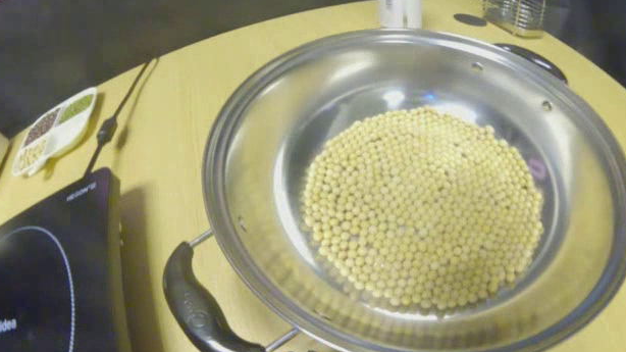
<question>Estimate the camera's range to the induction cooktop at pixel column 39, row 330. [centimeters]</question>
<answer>About 14.9 cm.</answer>
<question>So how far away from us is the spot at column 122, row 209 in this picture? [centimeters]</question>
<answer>About 27.2 cm.</answer>
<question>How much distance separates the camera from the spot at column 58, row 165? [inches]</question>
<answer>About 13.0 in.</answer>
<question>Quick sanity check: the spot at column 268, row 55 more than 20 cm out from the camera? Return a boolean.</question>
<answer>True</answer>
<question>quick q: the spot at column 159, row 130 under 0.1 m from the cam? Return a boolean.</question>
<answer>False</answer>
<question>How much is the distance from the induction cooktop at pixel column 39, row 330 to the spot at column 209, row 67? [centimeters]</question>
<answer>About 39.5 cm.</answer>
